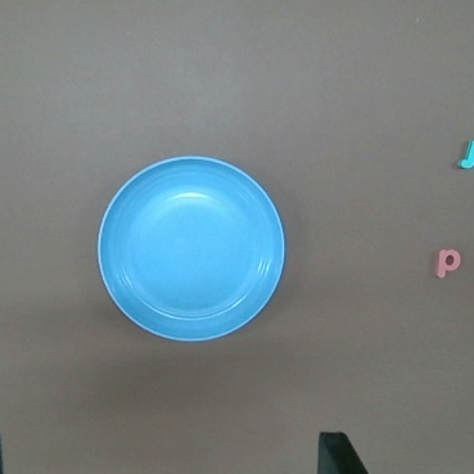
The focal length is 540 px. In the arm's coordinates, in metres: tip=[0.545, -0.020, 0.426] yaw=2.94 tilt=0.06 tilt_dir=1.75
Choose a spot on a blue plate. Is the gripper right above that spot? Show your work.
Blue plate: at (189, 234)
Going straight down, the gripper lands at: (176, 242)
Error right in the picture ≈ 0.014 m
Error up in the picture ≈ 0.008 m
Picture right, in the arm's axes = (cos(yaw), sin(yaw)) = (cos(2.94), sin(2.94)) = (-0.980, 0.200)
Picture up, in the arm's axes = (-sin(yaw), cos(yaw)) = (-0.200, -0.980)
Move = error right × picture right + error up × picture up = 0.014 × (-0.980, 0.200) + 0.008 × (-0.200, -0.980) = (-0.015, -0.005) m
Goal = tip + move = (0.545, -0.020) + (-0.015, -0.005) = (0.530, -0.025) m
Distance to move = √((-0.015)² + (-0.005)²) = 0.016 m
Lined up (within 0.02 m)? 0.016 < 0.02, so yes
